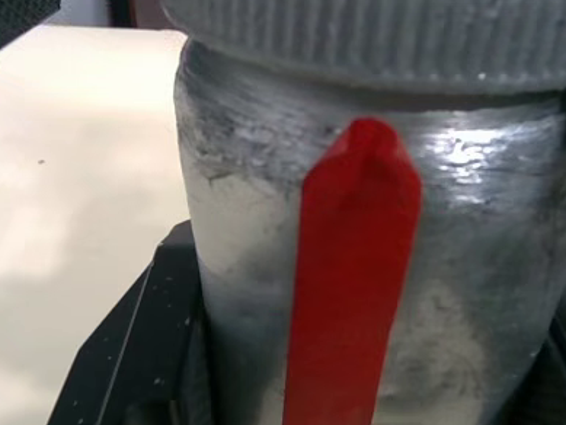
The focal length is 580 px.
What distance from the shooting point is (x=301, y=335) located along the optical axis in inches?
2.31

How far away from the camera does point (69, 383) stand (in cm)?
6.2

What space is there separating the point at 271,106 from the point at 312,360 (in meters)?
0.026

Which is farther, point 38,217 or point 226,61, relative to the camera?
point 38,217

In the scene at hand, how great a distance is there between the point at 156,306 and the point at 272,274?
1.8cm

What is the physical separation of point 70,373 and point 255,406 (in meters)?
0.021

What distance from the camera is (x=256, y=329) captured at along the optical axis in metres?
0.062

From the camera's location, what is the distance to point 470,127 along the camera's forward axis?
52 millimetres

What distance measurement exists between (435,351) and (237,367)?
0.023m

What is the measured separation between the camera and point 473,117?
52mm

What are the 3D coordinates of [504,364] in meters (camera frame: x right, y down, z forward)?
(0.024, 0.017, 0.062)

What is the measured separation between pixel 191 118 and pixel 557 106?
1.44 inches

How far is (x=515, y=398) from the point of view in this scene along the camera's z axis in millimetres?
68

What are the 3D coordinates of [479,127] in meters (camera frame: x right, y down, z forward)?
(0.018, -0.008, 0.052)

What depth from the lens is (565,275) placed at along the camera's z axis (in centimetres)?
6.1

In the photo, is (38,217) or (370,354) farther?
(38,217)

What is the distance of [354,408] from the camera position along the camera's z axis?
0.204ft

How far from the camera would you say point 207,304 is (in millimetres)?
68

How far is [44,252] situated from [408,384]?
314 millimetres

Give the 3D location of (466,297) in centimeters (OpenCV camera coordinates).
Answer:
(1.8, 0.8, 5.6)

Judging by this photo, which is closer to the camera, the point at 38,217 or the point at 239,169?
the point at 239,169
